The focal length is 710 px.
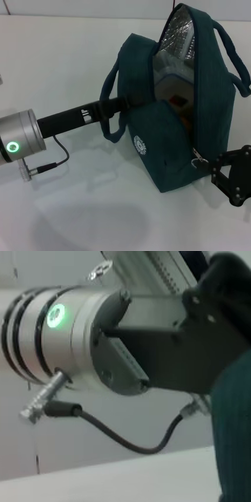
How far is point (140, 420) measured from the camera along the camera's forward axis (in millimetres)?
1436

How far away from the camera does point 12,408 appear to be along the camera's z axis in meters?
1.393

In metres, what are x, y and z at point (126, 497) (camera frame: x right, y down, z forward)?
(0.001, 0.108, 0.646)

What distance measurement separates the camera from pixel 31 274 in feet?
4.365

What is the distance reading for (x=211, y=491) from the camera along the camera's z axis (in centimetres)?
63.9

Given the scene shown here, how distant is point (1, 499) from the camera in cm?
66.7

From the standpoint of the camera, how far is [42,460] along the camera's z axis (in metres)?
1.447

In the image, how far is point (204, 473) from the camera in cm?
69.0

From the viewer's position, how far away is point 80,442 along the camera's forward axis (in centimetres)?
145.2

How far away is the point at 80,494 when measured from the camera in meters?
0.663
